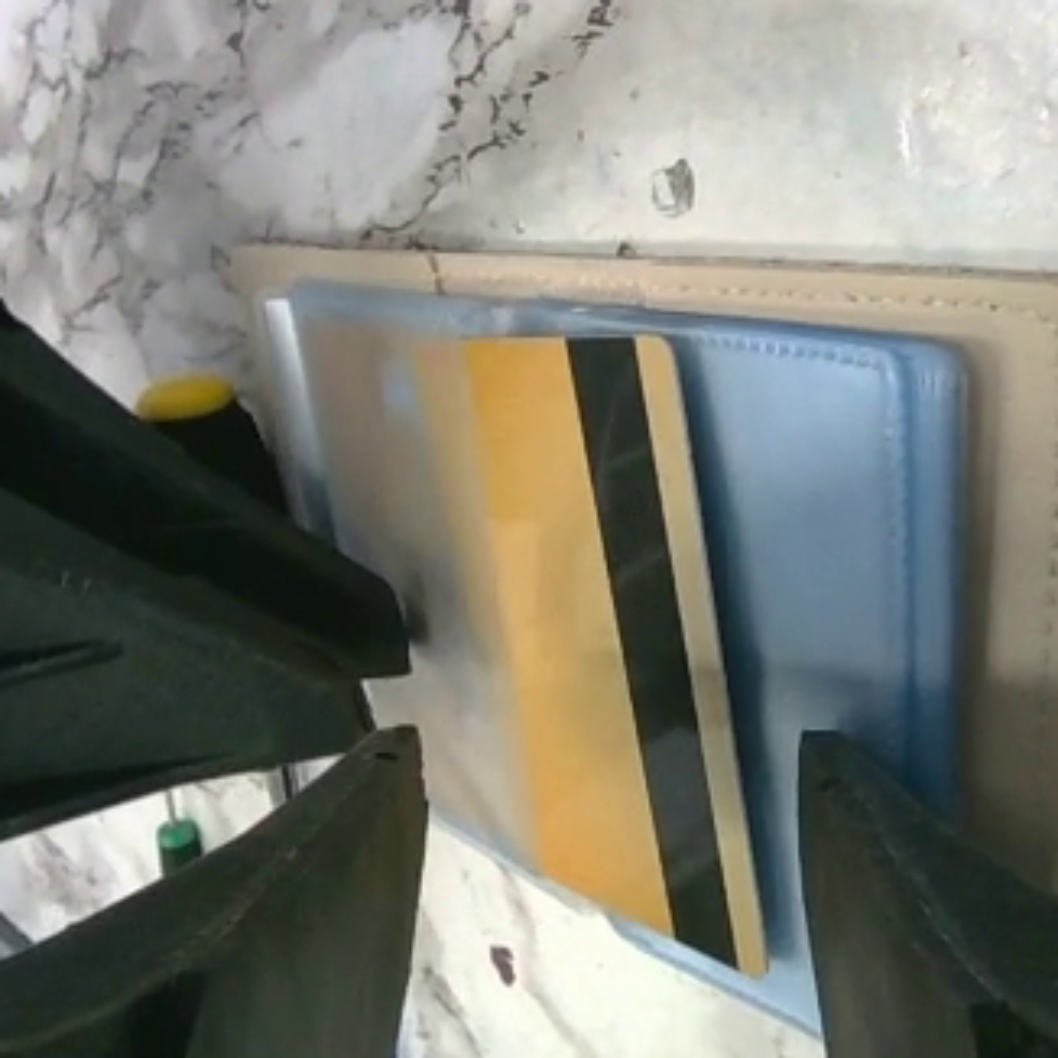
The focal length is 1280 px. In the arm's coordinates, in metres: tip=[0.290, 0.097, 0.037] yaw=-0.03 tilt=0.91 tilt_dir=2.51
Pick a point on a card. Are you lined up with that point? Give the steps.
Card: at (585, 618)
Going straight down, the gripper lands at: (700, 716)
Offset right in the picture ≈ -0.021 m
Offset up in the picture ≈ 0.006 m
Picture right, in the arm's axes = (cos(yaw), sin(yaw)) = (cos(-0.03), sin(-0.03)) = (1.000, -0.030)
Picture up, in the arm's axes = (-sin(yaw), cos(yaw)) = (0.030, 1.000)
Move = offset right × picture right + offset up × picture up = -0.021 × (1.000, -0.030) + 0.006 × (0.030, 1.000) = (-0.021, 0.007) m
Target = tip + move = (0.290, 0.097) + (-0.021, 0.007) = (0.269, 0.104) m
Length of the move = √((-0.021)² + 0.007²) = 0.022 m
Lined up (within 0.02 m)? 0.022 ≥ 0.02, so no
